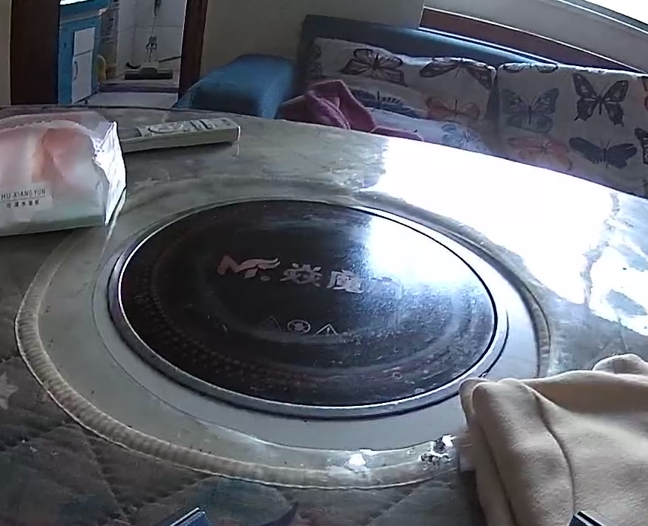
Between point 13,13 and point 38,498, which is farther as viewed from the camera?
point 13,13

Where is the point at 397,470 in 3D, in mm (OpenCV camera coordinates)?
(28, 81, 207)

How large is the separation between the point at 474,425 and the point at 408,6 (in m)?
1.958

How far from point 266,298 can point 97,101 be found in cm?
345.0

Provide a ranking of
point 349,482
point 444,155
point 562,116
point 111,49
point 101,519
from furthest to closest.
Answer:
point 111,49 → point 562,116 → point 444,155 → point 349,482 → point 101,519

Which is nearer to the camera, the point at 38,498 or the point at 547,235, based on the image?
the point at 38,498

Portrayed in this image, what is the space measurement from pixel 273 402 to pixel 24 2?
2385 millimetres

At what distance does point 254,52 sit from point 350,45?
0.396 m

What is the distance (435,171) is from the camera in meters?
0.541

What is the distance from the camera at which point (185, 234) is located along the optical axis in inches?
14.36

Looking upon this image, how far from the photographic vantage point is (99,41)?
126.81 inches

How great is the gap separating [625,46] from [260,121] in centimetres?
250.6

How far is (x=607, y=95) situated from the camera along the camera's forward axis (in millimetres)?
1715

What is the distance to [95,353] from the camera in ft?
0.828

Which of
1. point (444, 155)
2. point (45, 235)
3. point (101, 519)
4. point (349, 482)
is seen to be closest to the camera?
point (101, 519)

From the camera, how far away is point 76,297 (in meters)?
0.289

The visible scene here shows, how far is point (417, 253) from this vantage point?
381mm

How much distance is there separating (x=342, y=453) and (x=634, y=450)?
4.77 inches

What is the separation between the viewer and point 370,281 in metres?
0.340

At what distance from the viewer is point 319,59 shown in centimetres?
176.4

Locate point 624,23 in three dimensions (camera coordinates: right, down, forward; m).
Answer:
(1.411, -1.277, 2.314)

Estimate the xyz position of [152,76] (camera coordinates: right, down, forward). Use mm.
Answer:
(-1287, -1432, 3885)

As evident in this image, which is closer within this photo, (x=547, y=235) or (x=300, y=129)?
(x=547, y=235)
